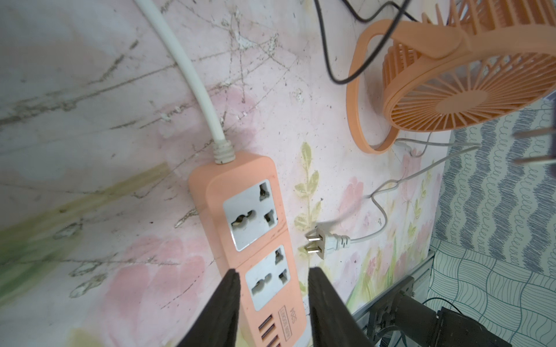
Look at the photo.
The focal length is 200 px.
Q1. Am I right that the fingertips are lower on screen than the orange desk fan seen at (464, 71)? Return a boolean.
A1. True.

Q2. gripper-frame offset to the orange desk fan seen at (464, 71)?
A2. Shift 154 mm to the right, 83 mm up and 111 mm forward.

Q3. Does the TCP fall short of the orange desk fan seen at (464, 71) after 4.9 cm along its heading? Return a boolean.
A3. true

